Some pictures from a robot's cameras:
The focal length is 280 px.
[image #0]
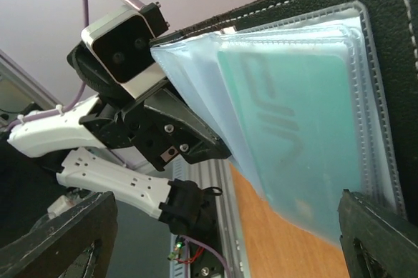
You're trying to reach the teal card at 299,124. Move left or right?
right
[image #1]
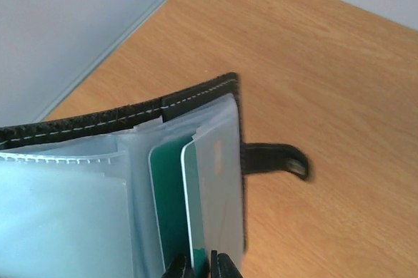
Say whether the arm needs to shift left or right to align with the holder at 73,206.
left
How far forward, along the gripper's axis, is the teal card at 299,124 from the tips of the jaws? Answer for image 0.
16 mm
